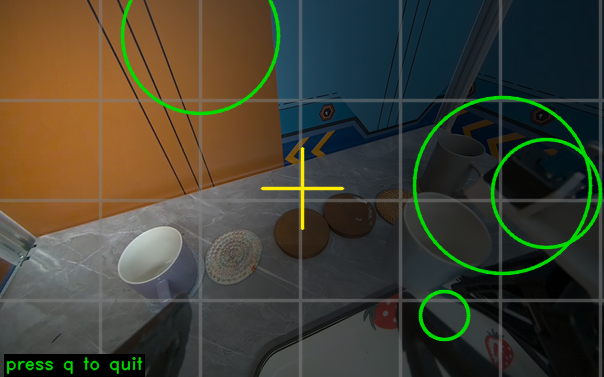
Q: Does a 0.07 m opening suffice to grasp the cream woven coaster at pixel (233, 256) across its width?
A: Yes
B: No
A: B
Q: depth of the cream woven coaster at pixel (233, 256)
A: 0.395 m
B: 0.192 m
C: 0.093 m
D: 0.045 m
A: A
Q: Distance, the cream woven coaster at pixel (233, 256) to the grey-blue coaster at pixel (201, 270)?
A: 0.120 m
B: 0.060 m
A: B
